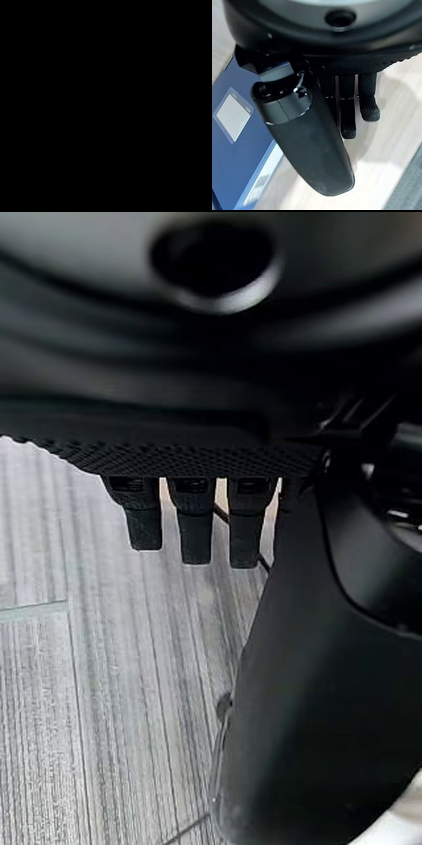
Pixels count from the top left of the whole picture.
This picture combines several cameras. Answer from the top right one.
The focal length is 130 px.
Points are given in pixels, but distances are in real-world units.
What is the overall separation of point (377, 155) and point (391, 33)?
0.114 meters

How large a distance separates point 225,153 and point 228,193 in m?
0.049

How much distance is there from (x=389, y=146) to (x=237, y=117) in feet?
0.653

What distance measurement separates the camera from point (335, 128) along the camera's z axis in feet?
0.242

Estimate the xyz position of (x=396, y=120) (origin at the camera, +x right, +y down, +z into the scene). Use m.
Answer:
(0.077, 0.015, 0.122)

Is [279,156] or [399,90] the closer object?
[399,90]

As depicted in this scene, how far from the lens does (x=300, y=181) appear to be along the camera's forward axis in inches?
6.14

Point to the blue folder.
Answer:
[228,149]

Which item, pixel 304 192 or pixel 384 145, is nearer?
pixel 384 145

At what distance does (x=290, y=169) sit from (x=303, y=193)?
0.100 ft

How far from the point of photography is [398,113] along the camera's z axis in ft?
0.401

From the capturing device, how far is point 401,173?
4.41 inches

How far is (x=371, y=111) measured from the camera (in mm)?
122

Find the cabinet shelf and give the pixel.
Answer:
(417,105)

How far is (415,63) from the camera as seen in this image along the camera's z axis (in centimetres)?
12.5

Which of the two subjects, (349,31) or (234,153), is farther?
(234,153)

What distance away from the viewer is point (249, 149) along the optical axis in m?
0.167

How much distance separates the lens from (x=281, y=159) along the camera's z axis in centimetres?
17.5

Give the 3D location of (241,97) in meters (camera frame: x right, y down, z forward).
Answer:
(-0.111, -0.011, 0.207)
